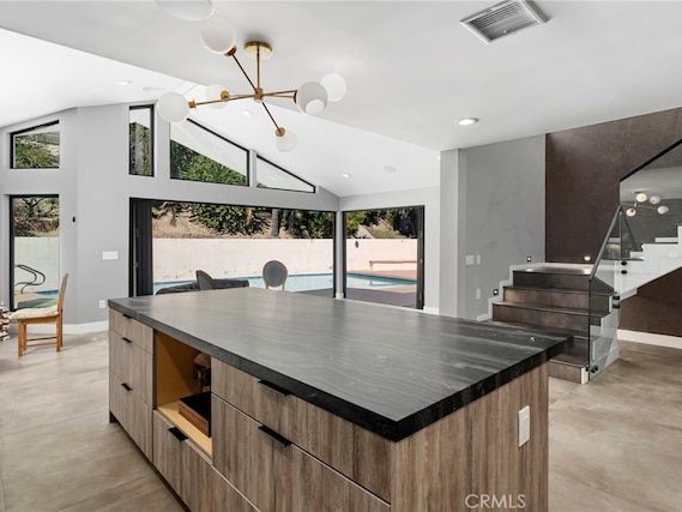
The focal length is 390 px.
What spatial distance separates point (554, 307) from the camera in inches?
183

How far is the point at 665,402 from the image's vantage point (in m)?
3.16

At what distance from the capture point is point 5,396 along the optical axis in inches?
128

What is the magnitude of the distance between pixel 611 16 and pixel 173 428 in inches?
117

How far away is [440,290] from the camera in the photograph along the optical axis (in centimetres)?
505

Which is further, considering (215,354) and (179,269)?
(179,269)

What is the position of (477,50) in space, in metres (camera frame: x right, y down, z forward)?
(0.82, -1.24, 2.39)

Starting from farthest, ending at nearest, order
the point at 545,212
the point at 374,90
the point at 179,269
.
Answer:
the point at 179,269 > the point at 545,212 > the point at 374,90

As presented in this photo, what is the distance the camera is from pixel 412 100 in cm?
321

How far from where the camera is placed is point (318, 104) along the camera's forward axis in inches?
93.3

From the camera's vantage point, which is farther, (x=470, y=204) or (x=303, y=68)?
(x=470, y=204)

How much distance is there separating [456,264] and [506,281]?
1090 mm

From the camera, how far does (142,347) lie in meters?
2.09

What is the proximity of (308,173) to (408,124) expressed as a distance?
4.51 metres

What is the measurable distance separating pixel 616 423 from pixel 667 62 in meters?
2.42

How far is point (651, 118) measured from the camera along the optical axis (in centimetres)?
511

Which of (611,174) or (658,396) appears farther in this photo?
(611,174)

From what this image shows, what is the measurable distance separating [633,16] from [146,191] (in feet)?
20.4

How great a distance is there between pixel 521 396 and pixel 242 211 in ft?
25.1

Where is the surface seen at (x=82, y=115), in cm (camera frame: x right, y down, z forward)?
(-369, -200, 553)

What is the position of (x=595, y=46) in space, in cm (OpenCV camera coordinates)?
(149, -123, 233)

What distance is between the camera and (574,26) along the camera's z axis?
2128 millimetres

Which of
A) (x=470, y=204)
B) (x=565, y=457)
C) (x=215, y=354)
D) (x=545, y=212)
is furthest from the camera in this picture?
(x=545, y=212)
